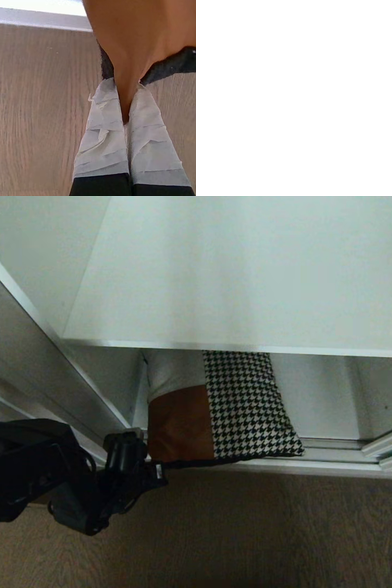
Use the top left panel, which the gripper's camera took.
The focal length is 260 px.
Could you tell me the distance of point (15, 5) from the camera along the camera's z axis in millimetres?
227

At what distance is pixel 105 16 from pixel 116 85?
37 mm

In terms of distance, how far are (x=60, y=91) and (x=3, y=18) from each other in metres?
0.11

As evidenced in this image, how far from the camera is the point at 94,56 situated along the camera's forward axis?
32.1cm

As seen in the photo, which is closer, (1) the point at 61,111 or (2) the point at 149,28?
(2) the point at 149,28

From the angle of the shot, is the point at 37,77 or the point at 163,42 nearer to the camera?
the point at 163,42

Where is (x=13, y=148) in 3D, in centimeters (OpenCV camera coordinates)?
(-11.0, 6.7, 33.1)

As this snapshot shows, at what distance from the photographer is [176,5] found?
15.3 cm

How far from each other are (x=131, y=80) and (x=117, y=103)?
0.02 metres

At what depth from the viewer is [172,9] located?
0.15 m

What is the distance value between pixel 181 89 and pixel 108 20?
24.5cm

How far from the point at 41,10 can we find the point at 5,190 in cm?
24.6

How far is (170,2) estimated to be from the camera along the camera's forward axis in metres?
0.15

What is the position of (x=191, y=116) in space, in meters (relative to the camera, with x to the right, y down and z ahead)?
(0.135, 0.027, 0.367)

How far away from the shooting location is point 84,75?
1.064 ft

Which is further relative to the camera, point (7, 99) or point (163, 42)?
point (7, 99)

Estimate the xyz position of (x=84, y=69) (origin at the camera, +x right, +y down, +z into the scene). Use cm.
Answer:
(-1.7, -3.6, 32.2)

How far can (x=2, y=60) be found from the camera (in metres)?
0.30

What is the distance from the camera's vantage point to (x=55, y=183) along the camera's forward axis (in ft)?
1.16

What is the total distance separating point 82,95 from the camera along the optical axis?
1.084 feet

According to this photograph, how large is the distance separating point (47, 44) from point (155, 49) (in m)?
0.19
